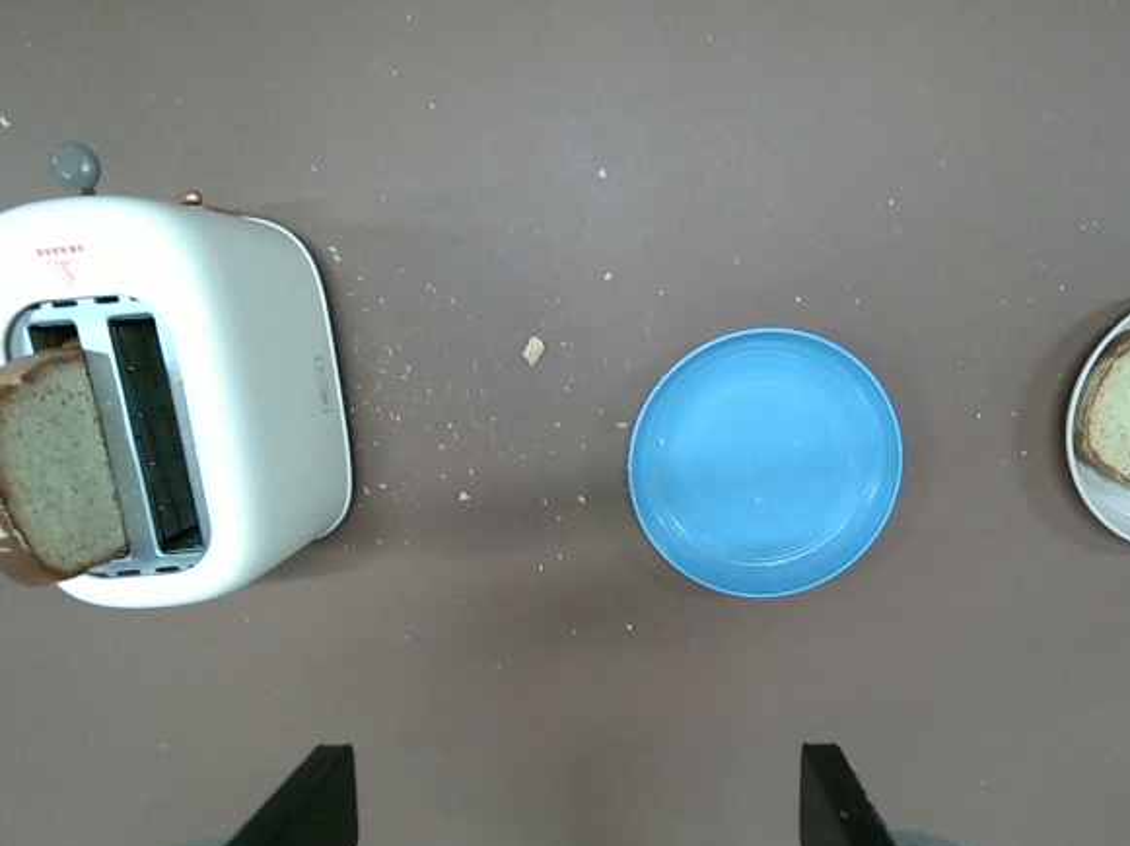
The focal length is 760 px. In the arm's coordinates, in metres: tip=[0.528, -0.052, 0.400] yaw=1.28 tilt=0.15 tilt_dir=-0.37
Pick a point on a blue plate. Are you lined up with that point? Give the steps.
Blue plate: pixel (767, 446)
Spot straight below the gripper: (620, 428)
Error right in the picture ≈ 0.108 m
Error up in the picture ≈ -0.016 m
Picture right, in the arm's axes = (cos(yaw), sin(yaw)) = (cos(1.28), sin(1.28)) = (0.287, 0.958)
Picture up, in the arm's axes = (-sin(yaw), cos(yaw)) = (-0.958, 0.287)
Move = error right · picture right + error up · picture up = 0.108 · (0.287, 0.958) + (-0.016) · (-0.958, 0.287) = (0.046, 0.099) m
Goal = tip + move = (0.528, -0.052) + (0.046, 0.099) = (0.574, 0.047) m
Distance to move = √(0.046² + 0.099²) = 0.109 m
Lined up (within 0.02 m)? 0.109 ≥ 0.02, so no
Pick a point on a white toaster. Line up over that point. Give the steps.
White toaster: pixel (197, 310)
Spot straight below the gripper: (620, 428)
Error right in the picture ≈ -0.214 m
Error up in the picture ≈ 0.095 m
Picture right, in the arm's axes = (cos(yaw), sin(yaw)) = (cos(1.28), sin(1.28)) = (0.287, 0.958)
Picture up, in the arm's axes = (-sin(yaw), cos(yaw)) = (-0.958, 0.287)
Move = error right · picture right + error up · picture up = -0.214 · (0.287, 0.958) + 0.095 · (-0.958, 0.287) = (-0.152, -0.178) m
Goal = tip + move = (0.528, -0.052) + (-0.152, -0.178) = (0.376, -0.230) m
Distance to move = √((-0.152)² + (-0.178)²) = 0.234 m
Already lined up (within 0.02 m)? 0.234 ≥ 0.02, so no
